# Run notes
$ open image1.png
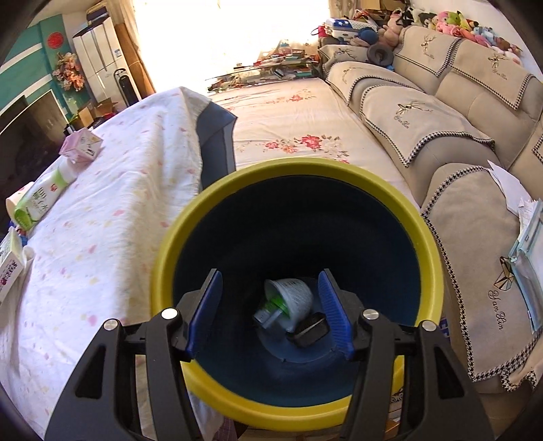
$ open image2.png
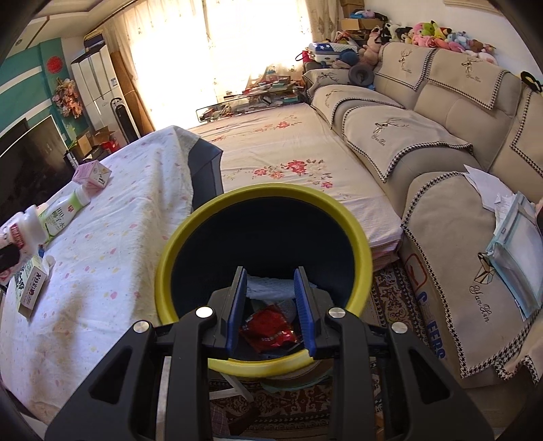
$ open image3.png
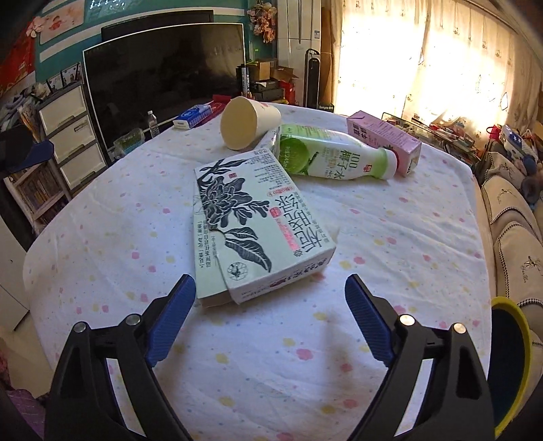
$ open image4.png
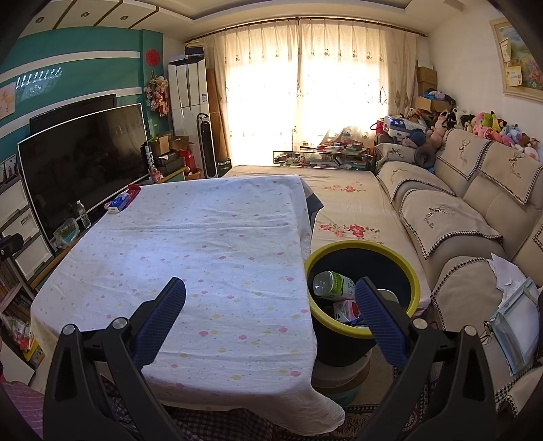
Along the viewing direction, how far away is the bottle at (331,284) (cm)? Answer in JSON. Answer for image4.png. {"value_cm": 37.4}
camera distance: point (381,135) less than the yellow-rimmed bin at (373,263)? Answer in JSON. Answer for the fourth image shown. {"value": false}
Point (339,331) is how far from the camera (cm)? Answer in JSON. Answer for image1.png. {"value_cm": 7.6}
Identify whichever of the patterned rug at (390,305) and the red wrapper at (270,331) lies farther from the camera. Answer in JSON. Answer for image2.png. {"value": "patterned rug"}
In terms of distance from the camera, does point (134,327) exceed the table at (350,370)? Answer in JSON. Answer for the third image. {"value": false}
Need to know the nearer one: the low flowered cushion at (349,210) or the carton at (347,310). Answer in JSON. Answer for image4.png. {"value": "carton"}
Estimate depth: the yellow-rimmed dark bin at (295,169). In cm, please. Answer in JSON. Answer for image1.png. {"value_cm": 20.8}
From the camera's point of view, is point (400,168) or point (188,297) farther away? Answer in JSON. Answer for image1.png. {"value": "point (400,168)"}
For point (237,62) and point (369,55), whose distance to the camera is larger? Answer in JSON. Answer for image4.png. {"value": "point (237,62)"}
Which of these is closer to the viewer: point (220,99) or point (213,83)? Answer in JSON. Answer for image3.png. {"value": "point (220,99)"}
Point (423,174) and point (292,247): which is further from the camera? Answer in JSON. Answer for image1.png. {"value": "point (423,174)"}
